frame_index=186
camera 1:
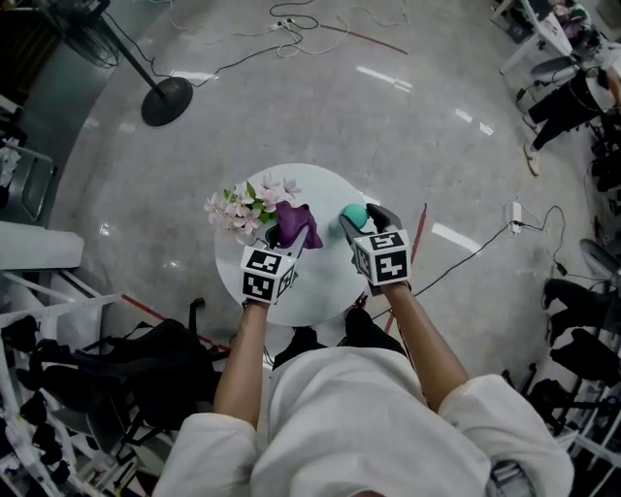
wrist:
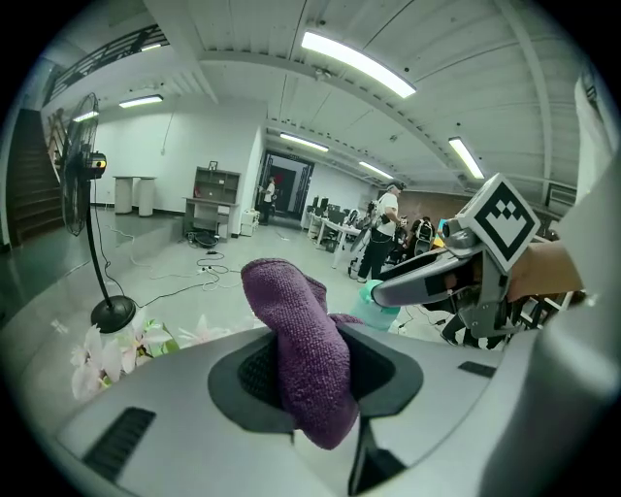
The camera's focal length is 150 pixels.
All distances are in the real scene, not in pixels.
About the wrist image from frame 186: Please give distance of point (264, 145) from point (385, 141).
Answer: 3.32m
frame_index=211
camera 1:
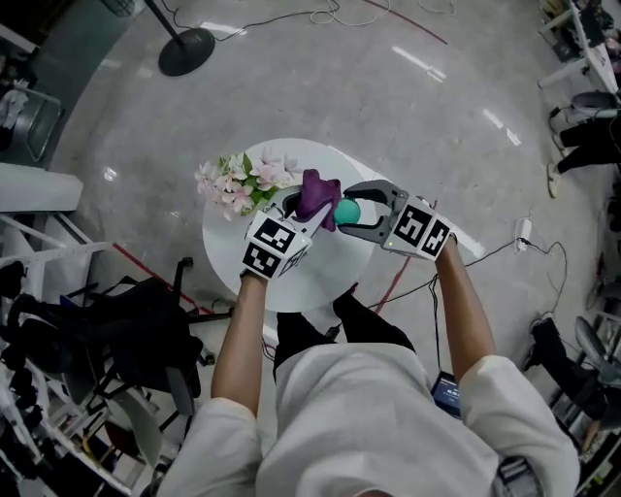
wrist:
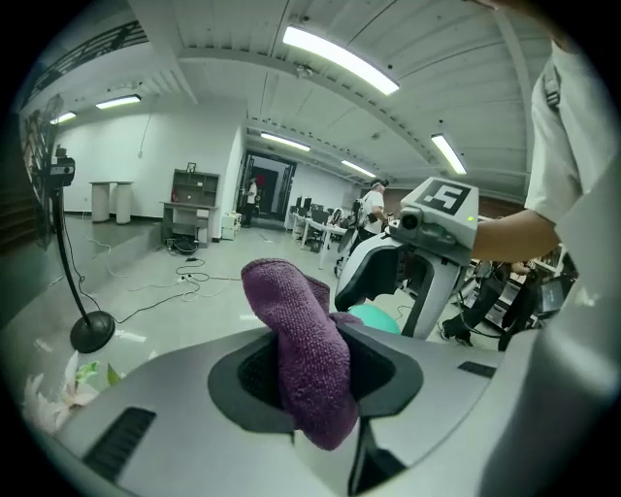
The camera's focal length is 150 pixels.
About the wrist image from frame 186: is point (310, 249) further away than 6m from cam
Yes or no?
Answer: no
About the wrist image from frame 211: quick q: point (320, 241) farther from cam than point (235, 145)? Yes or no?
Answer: yes
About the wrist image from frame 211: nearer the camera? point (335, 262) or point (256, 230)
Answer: point (335, 262)
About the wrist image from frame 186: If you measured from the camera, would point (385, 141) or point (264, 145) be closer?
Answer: point (385, 141)
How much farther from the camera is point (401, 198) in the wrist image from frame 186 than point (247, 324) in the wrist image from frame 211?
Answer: 3.63m
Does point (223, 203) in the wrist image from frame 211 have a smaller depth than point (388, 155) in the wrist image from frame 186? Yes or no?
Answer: yes
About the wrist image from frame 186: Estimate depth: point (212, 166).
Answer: 2.30m
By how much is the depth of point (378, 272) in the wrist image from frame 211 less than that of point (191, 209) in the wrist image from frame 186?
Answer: 2.13m
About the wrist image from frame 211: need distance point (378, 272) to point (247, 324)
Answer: 1.27m
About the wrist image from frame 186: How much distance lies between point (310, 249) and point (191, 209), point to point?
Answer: 2.65m
